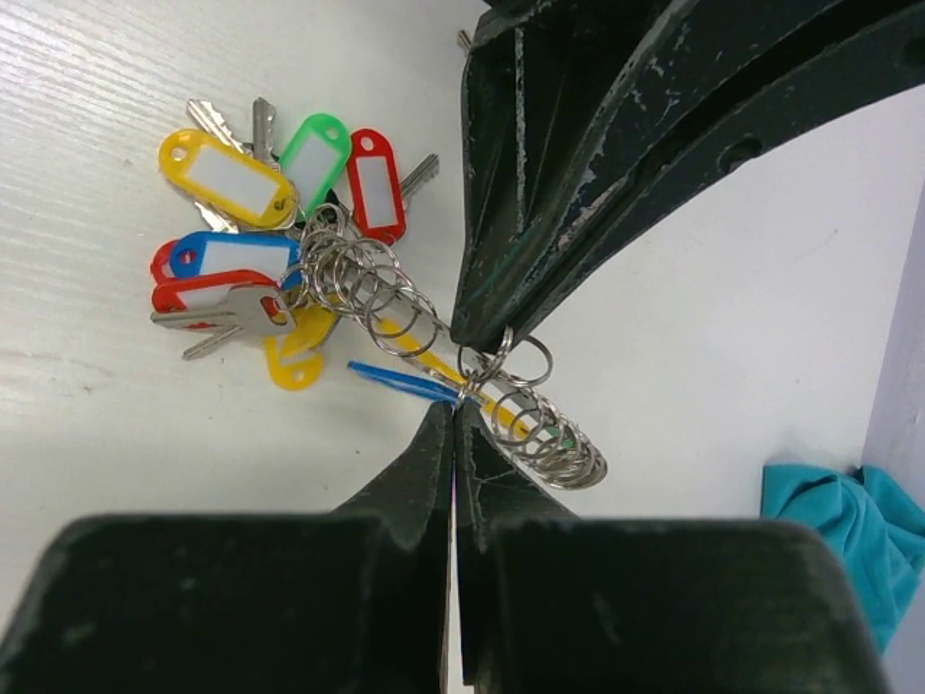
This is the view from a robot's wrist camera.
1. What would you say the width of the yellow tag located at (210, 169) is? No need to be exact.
22 millimeters or so.
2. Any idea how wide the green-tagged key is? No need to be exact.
That'd be about 22 millimeters.
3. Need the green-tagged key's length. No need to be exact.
It comes to about 32 millimeters.
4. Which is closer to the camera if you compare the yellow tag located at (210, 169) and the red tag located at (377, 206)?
That's the yellow tag.
